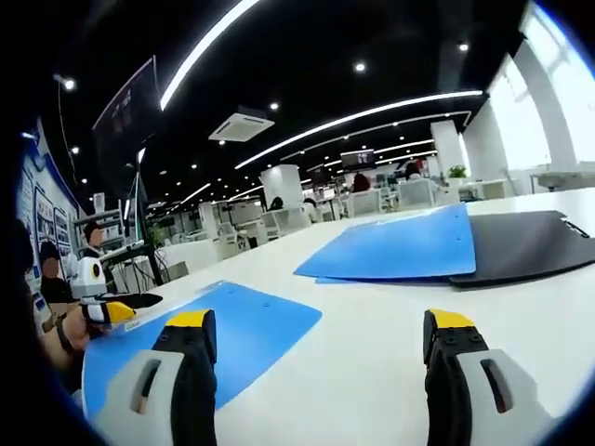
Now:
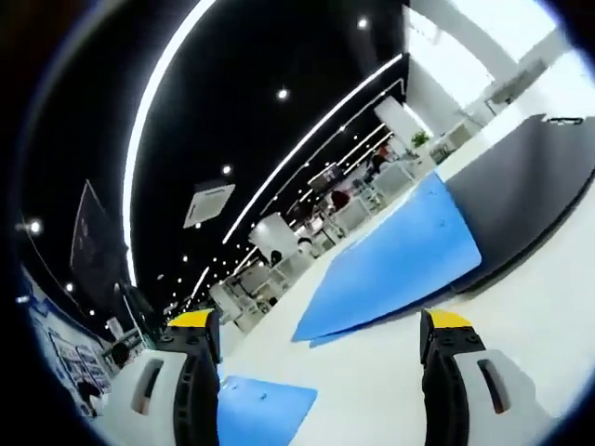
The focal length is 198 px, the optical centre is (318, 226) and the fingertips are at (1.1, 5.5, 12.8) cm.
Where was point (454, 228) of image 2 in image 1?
[464, 245]
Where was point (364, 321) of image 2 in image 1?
[369, 277]
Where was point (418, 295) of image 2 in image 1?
[417, 275]
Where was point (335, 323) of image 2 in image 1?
[341, 271]
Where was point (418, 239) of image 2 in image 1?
[432, 241]
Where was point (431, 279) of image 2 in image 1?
[435, 268]
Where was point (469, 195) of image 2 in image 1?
[484, 232]
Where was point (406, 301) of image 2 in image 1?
[406, 275]
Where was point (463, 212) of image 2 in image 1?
[475, 239]
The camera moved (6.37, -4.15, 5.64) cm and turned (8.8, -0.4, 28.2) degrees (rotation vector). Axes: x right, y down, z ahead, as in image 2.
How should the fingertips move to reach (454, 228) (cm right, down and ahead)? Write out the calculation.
Same point in image 1: (464, 245)
Lens distortion: too large to triangulate
Depth by eye ~ 17.2 cm
Right of the camera ~ 14.2 cm
Down from the camera ~ 0.2 cm
Offset = (right, down, depth) - fingertips = (14.2, 0.2, 17.2) - (1.1, 5.5, 12.8) = (13.1, -5.3, 4.4) cm
Between the fingers? no
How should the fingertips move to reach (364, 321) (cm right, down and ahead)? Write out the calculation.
Same point in image 1: (369, 277)
Lens distortion: too large to triangulate
Depth by eye ~ 20.1 cm
Right of the camera ~ 5.2 cm
Down from the camera ~ 10.8 cm
Offset = (right, down, depth) - fingertips = (5.2, 10.8, 20.1) - (1.1, 5.5, 12.8) = (4.1, 5.3, 7.3) cm
Between the fingers? no
